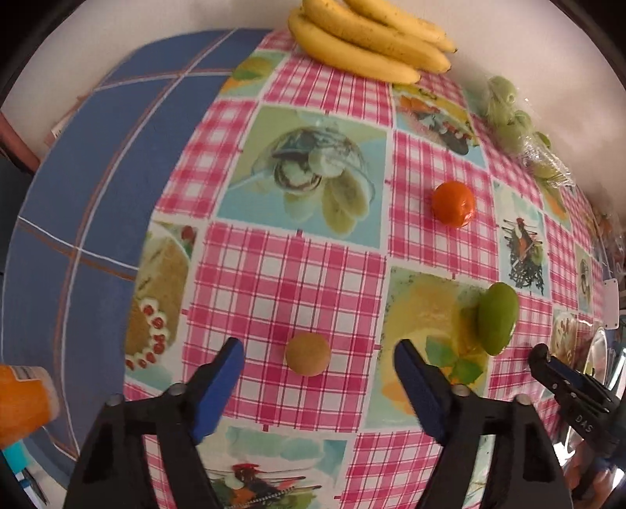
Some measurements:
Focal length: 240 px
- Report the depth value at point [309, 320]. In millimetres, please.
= 148
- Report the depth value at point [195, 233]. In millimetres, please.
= 145
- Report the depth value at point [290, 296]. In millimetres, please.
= 149
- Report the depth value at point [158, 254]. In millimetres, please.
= 139
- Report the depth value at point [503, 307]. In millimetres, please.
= 137
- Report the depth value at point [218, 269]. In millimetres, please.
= 144
